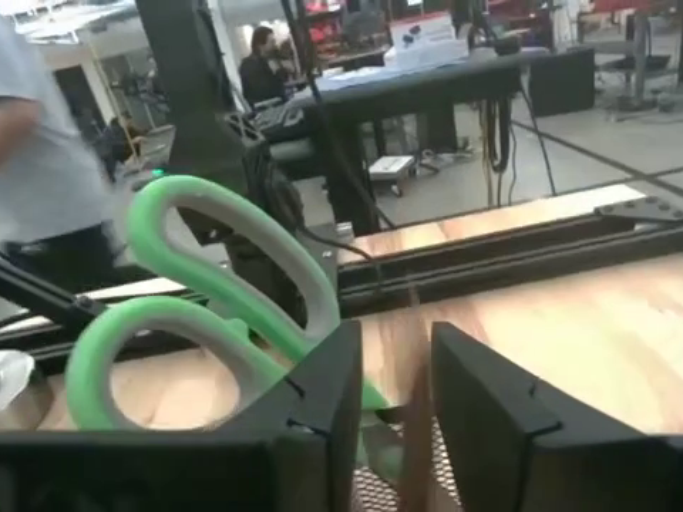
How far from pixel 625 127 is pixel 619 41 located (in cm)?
49.5

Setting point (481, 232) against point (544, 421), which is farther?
point (481, 232)

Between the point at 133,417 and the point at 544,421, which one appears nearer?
the point at 544,421

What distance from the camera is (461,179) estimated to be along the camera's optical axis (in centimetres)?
240.5

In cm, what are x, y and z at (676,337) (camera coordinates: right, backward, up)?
(22.4, -30.0, -5.5)

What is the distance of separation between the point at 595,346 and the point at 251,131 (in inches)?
11.77

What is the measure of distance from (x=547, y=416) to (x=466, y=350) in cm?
2.6

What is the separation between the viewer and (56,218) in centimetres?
101.0

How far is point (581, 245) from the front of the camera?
0.41 m

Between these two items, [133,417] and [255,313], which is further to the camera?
[133,417]

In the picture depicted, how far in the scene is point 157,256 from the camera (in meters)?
0.12

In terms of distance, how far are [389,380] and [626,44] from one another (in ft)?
10.33

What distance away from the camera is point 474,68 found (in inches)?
32.18

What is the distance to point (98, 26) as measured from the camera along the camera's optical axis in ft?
7.88

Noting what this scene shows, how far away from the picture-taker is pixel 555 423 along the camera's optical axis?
0.06m

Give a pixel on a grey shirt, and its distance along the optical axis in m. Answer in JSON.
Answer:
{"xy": [41, 178], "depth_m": 0.984}

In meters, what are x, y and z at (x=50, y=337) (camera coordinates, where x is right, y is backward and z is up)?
(-0.275, -0.437, -0.077)

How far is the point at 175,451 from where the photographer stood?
3.5 cm
